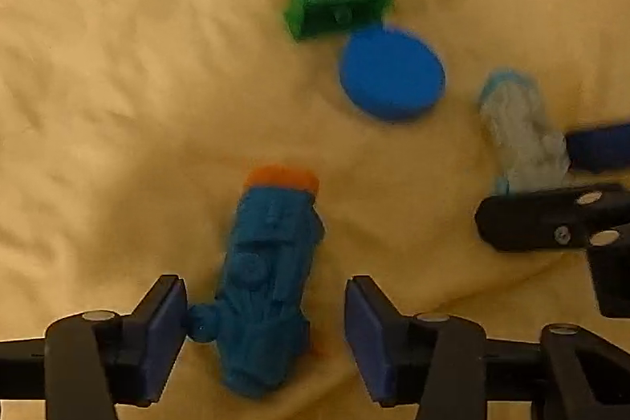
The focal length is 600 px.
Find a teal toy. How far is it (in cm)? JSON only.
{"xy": [268, 291], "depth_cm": 15.4}
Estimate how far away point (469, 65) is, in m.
0.230
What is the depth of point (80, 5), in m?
0.215
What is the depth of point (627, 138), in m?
0.182
